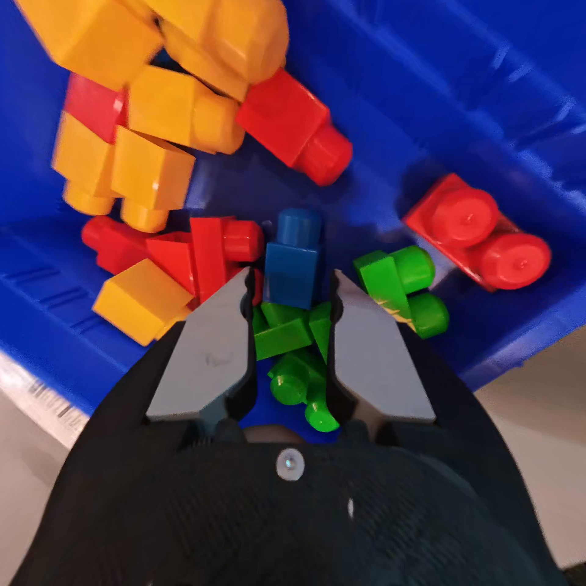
Operator: Say the depth of the red one-stud block at x=291, y=126.
Robot: 12.1 cm
Operator: Say the depth of the dark blue one-stud block at x=293, y=269.
Robot: 14.6 cm
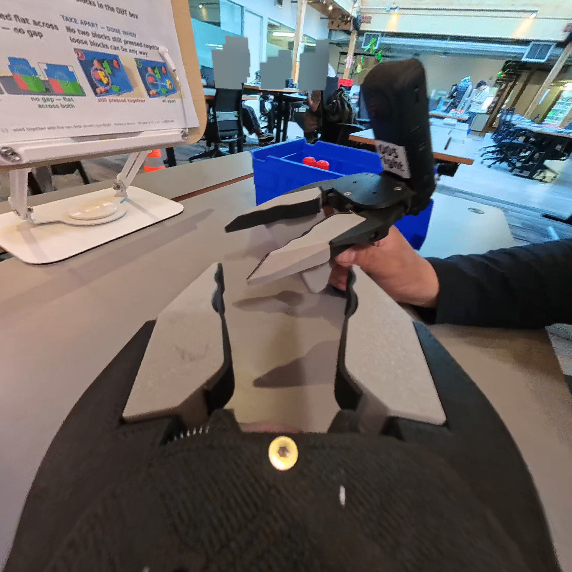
Operator: Say the depth of the instruction sheet at x=93, y=77.
Robot: 24.7 cm
Operator: Say the depth of the surface at x=508, y=220.
Robot: 278.3 cm
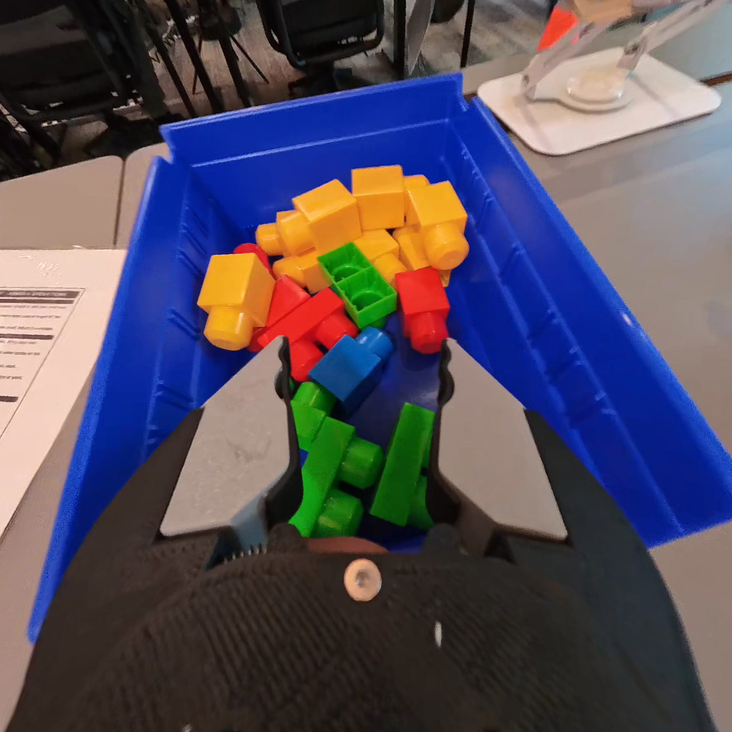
Operator: Say the depth of the blue block at x=348, y=370.
Robot: 19.4 cm
Operator: Say the depth of the blue bin at x=515, y=253.
Robot: 17.3 cm
